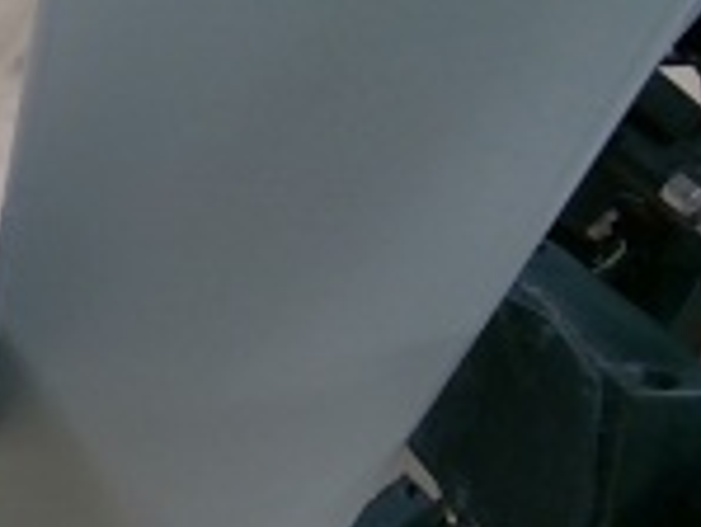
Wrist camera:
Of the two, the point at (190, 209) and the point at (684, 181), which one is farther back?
point at (684, 181)
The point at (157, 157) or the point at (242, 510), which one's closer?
point at (157, 157)
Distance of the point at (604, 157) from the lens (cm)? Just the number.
21.9
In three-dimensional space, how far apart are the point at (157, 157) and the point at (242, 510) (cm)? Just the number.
3.8
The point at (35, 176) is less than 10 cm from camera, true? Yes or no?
yes
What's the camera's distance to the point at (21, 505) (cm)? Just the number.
9.6
